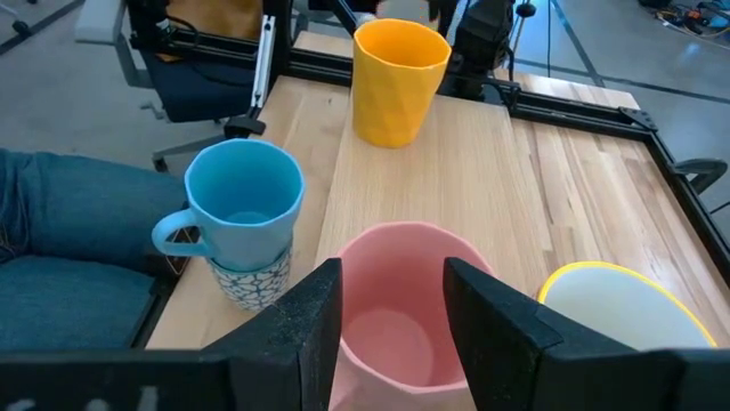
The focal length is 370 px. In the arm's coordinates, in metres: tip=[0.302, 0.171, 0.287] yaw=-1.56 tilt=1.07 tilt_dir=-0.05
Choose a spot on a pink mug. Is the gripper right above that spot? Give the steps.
Pink mug: pixel (383, 267)
Where the gripper would land: below the picture
Gap right in the picture ≈ 0.015 m
Gap up in the picture ≈ 0.061 m
Picture right, in the arm's axes = (cos(yaw), sin(yaw)) = (cos(-1.56), sin(-1.56)) = (0.011, -1.000)
Picture up, in the arm's axes = (-sin(yaw), cos(yaw)) = (1.000, 0.011)
Move = gap right × picture right + gap up × picture up = 0.015 × (0.011, -1.000) + 0.061 × (1.000, 0.011) = (0.061, -0.014) m
Goal = tip + move = (0.302, 0.171) + (0.061, -0.014) = (0.363, 0.157) m
Length of the move = √(0.061² + (-0.014)²) = 0.063 m
Lined up (within 0.02 m)? 0.063 ≥ 0.02, so no
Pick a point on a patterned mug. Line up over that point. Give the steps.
Patterned mug: pixel (254, 287)
Where the gripper would land: below the picture
Gap right in the picture ≈ -0.084 m
Gap up in the picture ≈ 0.113 m
Picture right, in the arm's axes = (cos(yaw), sin(yaw)) = (cos(-1.56), sin(-1.56)) = (0.011, -1.000)
Picture up, in the arm's axes = (-sin(yaw), cos(yaw)) = (1.000, 0.011)
Move = gap right × picture right + gap up × picture up = -0.084 × (0.011, -1.000) + 0.113 × (1.000, 0.011) = (0.112, 0.085) m
Goal = tip + move = (0.302, 0.171) + (0.112, 0.085) = (0.414, 0.256) m
Length of the move = √(0.112² + 0.085²) = 0.141 m
Already lined up (within 0.02 m)? 0.141 ≥ 0.02, so no
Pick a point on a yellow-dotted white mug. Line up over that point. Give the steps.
Yellow-dotted white mug: pixel (599, 292)
Where the gripper would land: below the picture
Gap right in the picture ≈ 0.122 m
Gap up in the picture ≈ 0.035 m
Picture right, in the arm's axes = (cos(yaw), sin(yaw)) = (cos(-1.56), sin(-1.56)) = (0.011, -1.000)
Picture up, in the arm's axes = (-sin(yaw), cos(yaw)) = (1.000, 0.011)
Move = gap right × picture right + gap up × picture up = 0.122 × (0.011, -1.000) + 0.035 × (1.000, 0.011) = (0.036, -0.122) m
Goal = tip + move = (0.302, 0.171) + (0.036, -0.122) = (0.338, 0.049) m
Length of the move = √(0.036² + (-0.122)²) = 0.127 m
Already lined up (within 0.02 m)? 0.127 ≥ 0.02, so no
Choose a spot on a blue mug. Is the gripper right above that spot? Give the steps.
Blue mug: pixel (244, 177)
Where the gripper would land: below the picture
Gap right in the picture ≈ -0.096 m
Gap up in the picture ≈ 0.176 m
Picture right, in the arm's axes = (cos(yaw), sin(yaw)) = (cos(-1.56), sin(-1.56)) = (0.011, -1.000)
Picture up, in the arm's axes = (-sin(yaw), cos(yaw)) = (1.000, 0.011)
Move = gap right × picture right + gap up × picture up = -0.096 × (0.011, -1.000) + 0.176 × (1.000, 0.011) = (0.175, 0.098) m
Goal = tip + move = (0.302, 0.171) + (0.175, 0.098) = (0.477, 0.269) m
Length of the move = √(0.175² + 0.098²) = 0.201 m
Lined up (within 0.02 m)? 0.201 ≥ 0.02, so no
